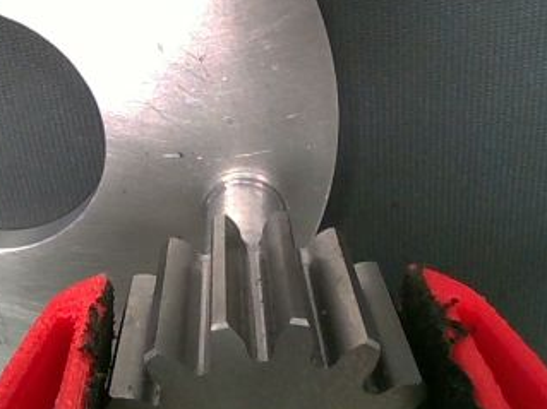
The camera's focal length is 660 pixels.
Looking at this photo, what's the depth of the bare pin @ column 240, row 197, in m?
It's roughly 0.121 m from the lens.
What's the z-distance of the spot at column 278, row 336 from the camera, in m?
Somewhere near 0.076 m.
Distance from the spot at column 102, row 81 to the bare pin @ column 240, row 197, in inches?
Looks like 1.3 in.
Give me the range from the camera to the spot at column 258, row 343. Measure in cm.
7.9 cm, roughly.
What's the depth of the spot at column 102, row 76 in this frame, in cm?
Around 11.4 cm.
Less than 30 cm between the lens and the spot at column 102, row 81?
yes
